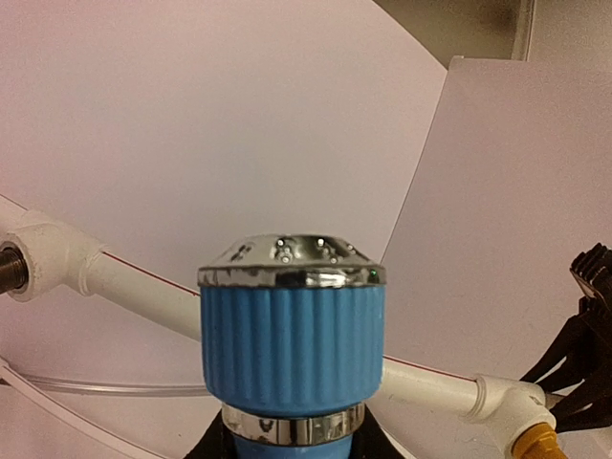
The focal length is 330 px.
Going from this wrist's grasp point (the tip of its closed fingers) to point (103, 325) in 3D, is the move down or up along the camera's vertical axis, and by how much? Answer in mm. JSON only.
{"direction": "down", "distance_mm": 131}

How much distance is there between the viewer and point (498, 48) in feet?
3.580

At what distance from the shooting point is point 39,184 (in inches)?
15.07

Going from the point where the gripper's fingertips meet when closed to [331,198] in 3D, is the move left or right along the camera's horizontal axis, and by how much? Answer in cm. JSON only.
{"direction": "right", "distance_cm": 7.1}

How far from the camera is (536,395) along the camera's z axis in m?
0.147

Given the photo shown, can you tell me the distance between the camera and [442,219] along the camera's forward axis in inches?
28.93

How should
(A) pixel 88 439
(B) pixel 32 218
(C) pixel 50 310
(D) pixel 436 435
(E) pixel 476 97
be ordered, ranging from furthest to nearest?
(E) pixel 476 97, (D) pixel 436 435, (C) pixel 50 310, (A) pixel 88 439, (B) pixel 32 218

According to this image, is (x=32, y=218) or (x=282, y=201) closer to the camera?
(x=32, y=218)

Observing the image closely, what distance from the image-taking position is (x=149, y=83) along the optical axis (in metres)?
0.438

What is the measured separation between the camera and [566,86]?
517 mm

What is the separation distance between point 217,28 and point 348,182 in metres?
0.420

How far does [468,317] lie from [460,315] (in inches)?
0.80

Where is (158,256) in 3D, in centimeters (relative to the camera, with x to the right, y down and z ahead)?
(-24.1, 5.7, 52.4)

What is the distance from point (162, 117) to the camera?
18.34 inches

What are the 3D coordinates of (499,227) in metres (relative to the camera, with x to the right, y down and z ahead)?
(0.439, 0.008, 0.619)

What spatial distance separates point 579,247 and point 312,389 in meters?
0.686

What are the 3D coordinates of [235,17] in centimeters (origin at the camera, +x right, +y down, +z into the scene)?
(-10.7, -35.1, 47.3)

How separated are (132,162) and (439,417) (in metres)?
0.807

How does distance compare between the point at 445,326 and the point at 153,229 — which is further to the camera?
the point at 445,326

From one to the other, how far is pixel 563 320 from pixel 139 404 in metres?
0.825

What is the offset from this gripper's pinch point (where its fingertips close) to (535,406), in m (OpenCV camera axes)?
(0.140, 0.056, 0.042)

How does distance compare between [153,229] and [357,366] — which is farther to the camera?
[153,229]

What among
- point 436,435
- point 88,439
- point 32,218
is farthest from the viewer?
point 436,435

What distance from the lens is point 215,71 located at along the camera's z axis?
1.605ft

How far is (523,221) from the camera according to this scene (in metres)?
0.576

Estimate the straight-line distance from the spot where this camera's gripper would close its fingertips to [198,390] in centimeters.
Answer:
63.8

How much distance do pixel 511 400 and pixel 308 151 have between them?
557 millimetres
